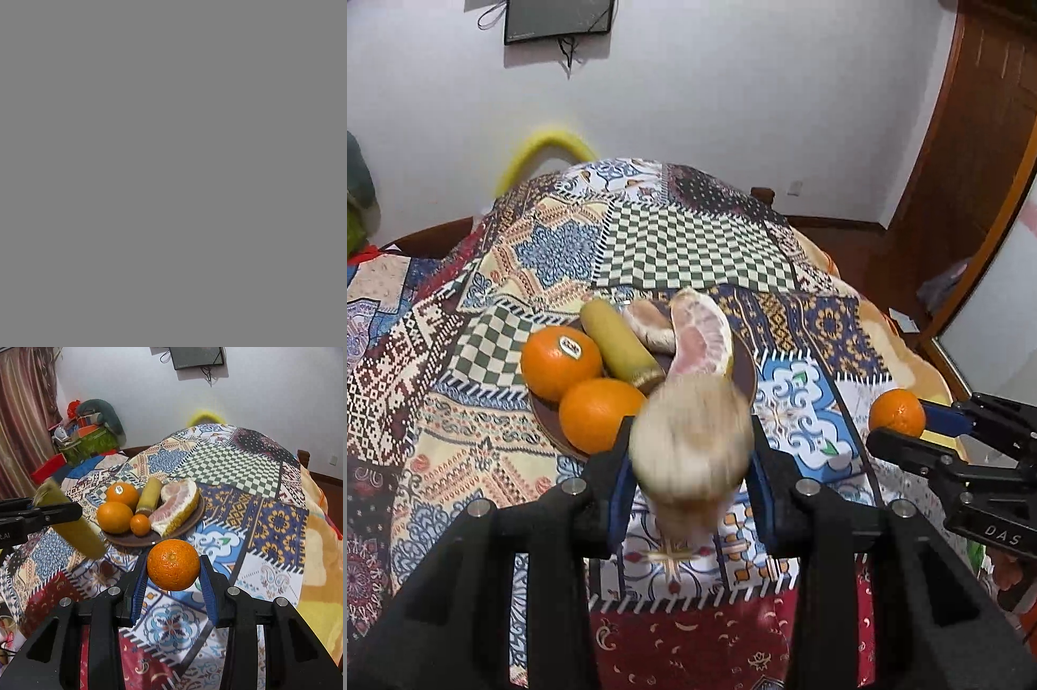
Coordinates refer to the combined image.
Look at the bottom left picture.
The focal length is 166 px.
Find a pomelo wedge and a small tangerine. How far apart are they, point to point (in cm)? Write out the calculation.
Pomelo wedge: pixel (176, 506), depth ~ 25.6 cm
Small tangerine: pixel (140, 525), depth ~ 24.8 cm
Offset across the image ~ 6.3 cm
Depth offset = 25.6 - 24.8 = 0.8 cm
Distance = sqrt(offset across the image**2 + depth offset**2) = sqrt(6.3**2 + 0.8**2) = 6.4 cm
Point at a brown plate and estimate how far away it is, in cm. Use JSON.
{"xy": [192, 519], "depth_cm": 25.3}
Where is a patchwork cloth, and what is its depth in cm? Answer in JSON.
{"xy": [230, 471], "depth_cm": 37.2}
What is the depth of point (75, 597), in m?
0.19
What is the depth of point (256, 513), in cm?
25.6
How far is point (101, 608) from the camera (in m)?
0.06
